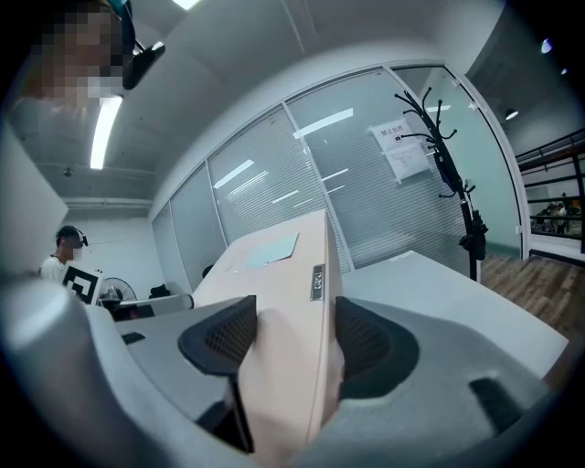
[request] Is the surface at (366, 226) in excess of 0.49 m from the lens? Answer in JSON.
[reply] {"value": true}
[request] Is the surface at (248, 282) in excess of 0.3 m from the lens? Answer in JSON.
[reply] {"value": false}
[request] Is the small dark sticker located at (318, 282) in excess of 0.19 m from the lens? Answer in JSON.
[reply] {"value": false}
